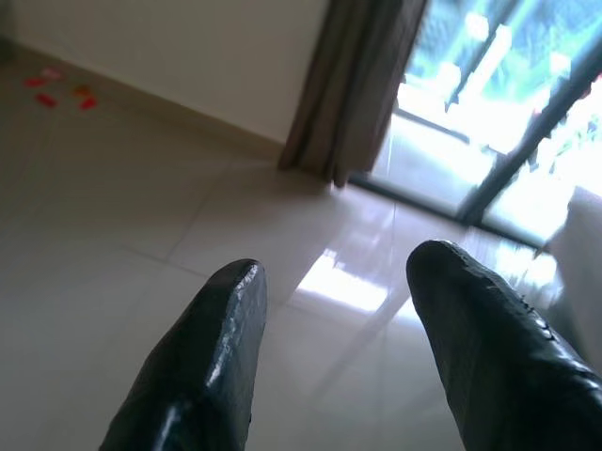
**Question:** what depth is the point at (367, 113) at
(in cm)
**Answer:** 101.0

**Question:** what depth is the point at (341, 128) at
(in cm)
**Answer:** 104.7

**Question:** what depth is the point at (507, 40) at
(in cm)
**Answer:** 103.2

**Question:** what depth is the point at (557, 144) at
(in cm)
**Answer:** 135.3

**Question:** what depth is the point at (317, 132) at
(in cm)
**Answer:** 107.8

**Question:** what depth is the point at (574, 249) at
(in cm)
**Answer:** 100.6

